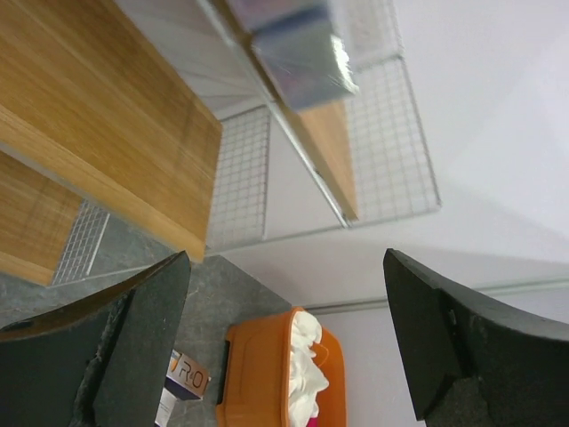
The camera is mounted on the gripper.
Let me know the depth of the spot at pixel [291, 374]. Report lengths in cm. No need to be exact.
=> 69 cm
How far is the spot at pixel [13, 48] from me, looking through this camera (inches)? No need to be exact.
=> 9 in
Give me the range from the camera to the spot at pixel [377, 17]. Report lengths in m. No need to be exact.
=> 0.35 m
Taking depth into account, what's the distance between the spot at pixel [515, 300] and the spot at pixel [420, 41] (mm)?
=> 856 mm
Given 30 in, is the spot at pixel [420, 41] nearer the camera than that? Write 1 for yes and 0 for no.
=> 1
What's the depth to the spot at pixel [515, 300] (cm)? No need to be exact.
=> 94 cm
